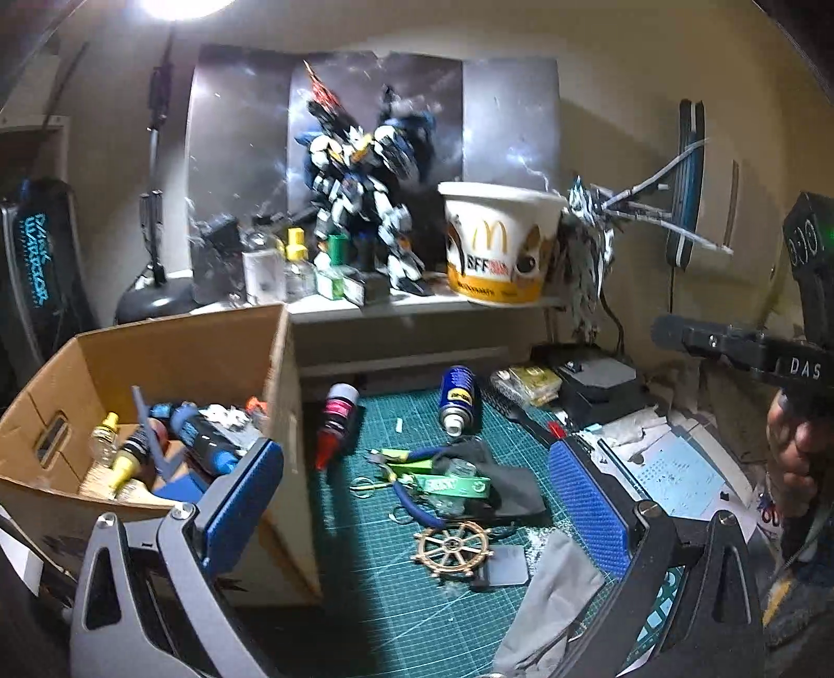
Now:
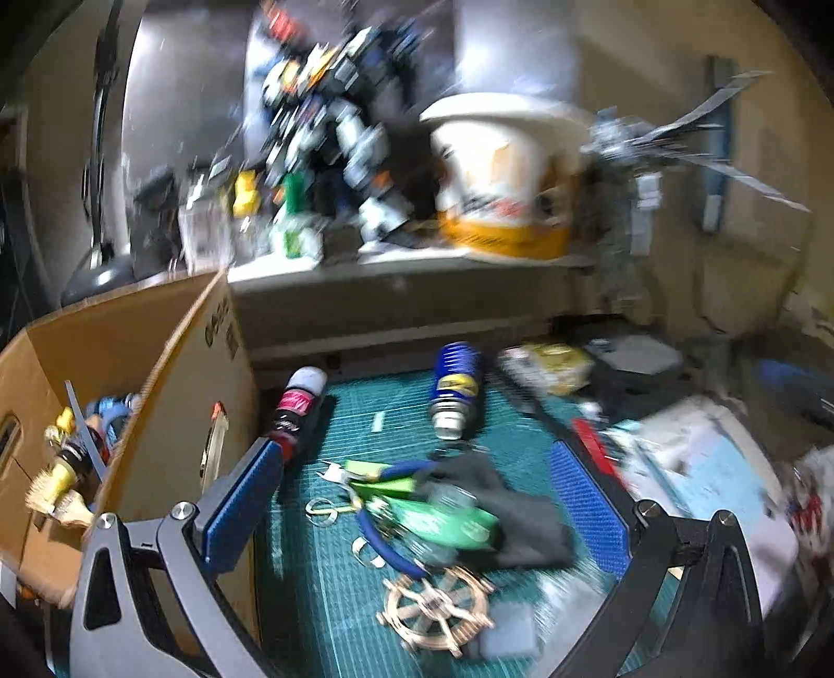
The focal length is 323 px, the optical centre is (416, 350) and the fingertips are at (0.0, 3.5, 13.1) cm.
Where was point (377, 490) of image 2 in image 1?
[406, 468]
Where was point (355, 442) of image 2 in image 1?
[383, 439]
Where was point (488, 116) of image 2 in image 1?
[486, 198]
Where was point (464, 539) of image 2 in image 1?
[471, 491]
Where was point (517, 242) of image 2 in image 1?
[503, 292]
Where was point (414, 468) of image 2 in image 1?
[432, 452]
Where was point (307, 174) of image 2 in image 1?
[347, 233]
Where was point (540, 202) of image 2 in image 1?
[522, 262]
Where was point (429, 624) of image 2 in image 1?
[449, 559]
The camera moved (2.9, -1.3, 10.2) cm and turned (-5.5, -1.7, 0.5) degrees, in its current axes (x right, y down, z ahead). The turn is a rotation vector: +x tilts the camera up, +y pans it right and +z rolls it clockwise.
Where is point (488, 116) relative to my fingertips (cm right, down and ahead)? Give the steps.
Same point in image 1: (486, 198)
Lens distortion: too large to triangulate
Depth by eye ≈ 20.1 cm
Right of the camera ≈ 5.7 cm
Down from the camera ≈ -18.5 cm
Offset = (right, down, depth) - fingertips = (5.7, -18.5, 20.1) - (0.0, 3.5, 13.1) = (5.7, -22.0, 7.0) cm
Would closing now pinch that exact spot? no
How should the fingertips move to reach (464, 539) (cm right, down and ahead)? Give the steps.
Same point in image 1: (471, 491)
Lens distortion: too large to triangulate
Depth by eye ≈ 16.4 cm
Right of the camera ≈ 2.8 cm
Down from the camera ≈ 11.1 cm
Offset = (right, down, depth) - fingertips = (2.8, 11.1, 16.4) - (0.0, 3.5, 13.1) = (2.8, 7.6, 3.3) cm
Would closing now pinch that exact spot? no
